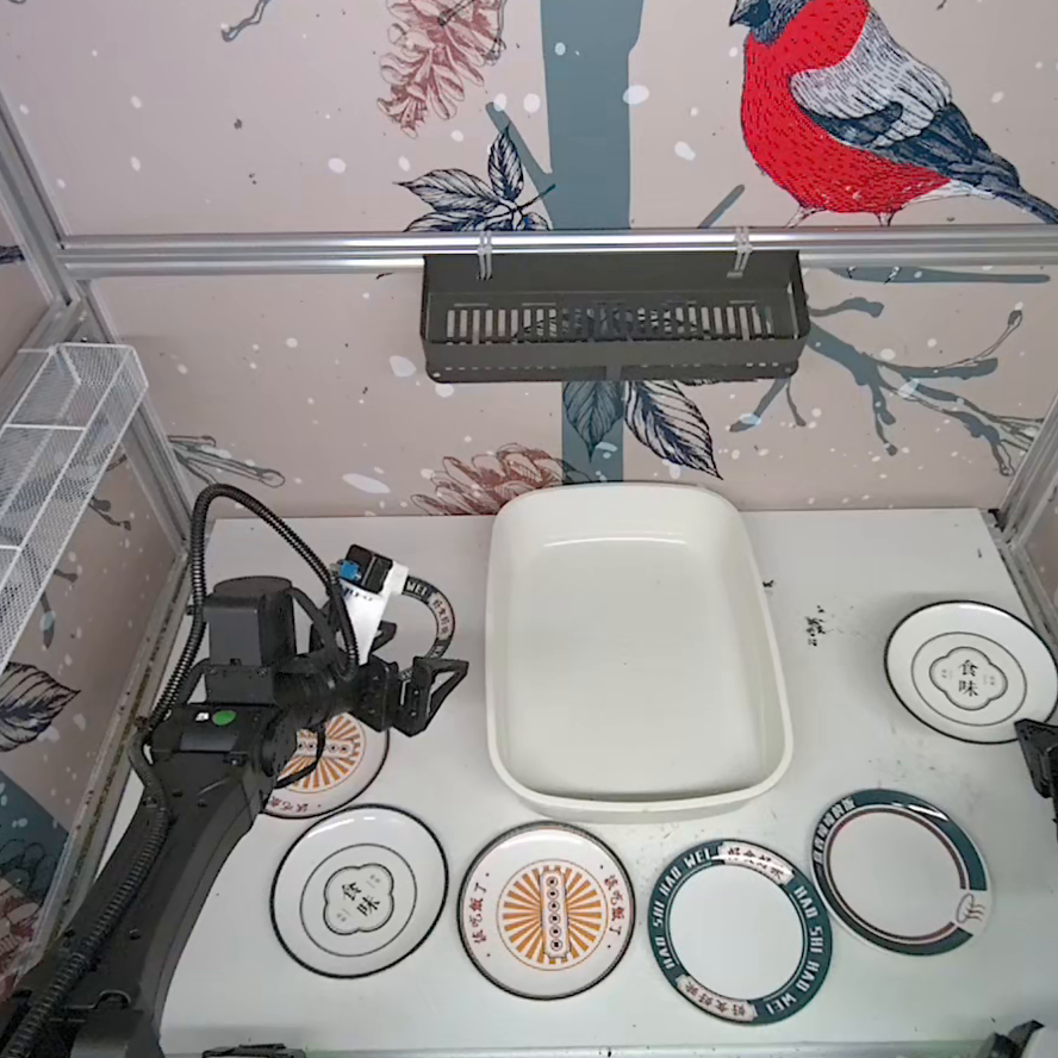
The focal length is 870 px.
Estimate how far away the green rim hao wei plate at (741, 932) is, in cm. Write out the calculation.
Physical size: about 17.8 cm
Edge pixels: (741, 838), (741, 1025)
Size in pixels = 1025 - 838 = 187 px
Depth = focal length * physical size / size in pixels = 870 * 17.8 / 187 = 82.8 cm
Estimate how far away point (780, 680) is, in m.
0.953
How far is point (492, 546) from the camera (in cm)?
109.4
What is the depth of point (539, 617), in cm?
112.0
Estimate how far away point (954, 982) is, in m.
0.837
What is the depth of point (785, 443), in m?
1.184
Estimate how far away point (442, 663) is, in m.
0.748
